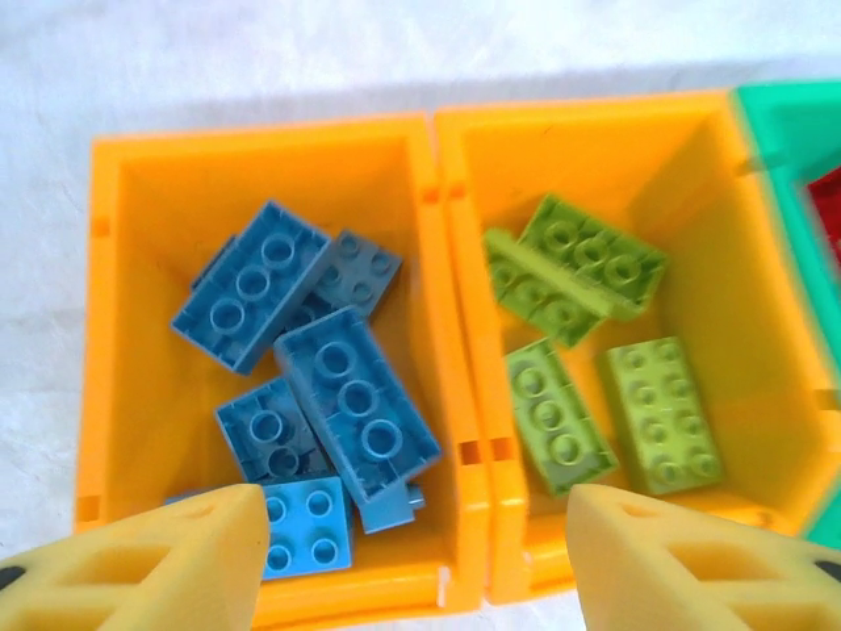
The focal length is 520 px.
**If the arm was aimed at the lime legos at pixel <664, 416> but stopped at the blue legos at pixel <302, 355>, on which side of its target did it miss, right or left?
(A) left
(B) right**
A

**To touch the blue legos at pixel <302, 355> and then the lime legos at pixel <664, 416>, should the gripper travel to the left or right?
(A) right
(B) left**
A

